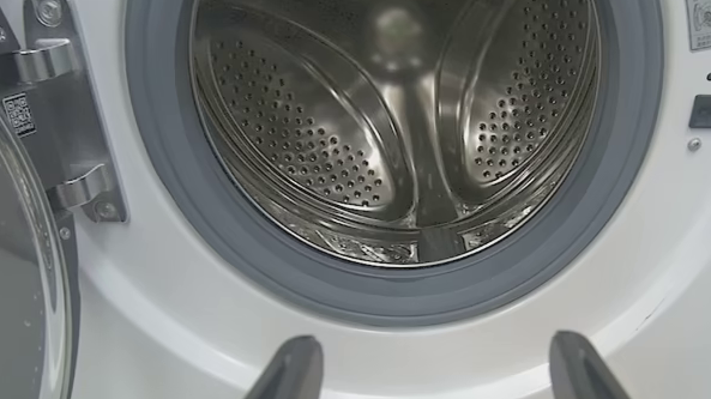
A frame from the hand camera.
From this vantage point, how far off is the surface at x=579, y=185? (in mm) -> 395 mm
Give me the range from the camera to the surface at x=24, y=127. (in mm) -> 333 mm
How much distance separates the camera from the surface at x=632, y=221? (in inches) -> 15.4 in
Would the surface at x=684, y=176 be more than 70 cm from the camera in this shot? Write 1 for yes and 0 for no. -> 0
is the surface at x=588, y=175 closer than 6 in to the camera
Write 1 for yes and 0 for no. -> 0
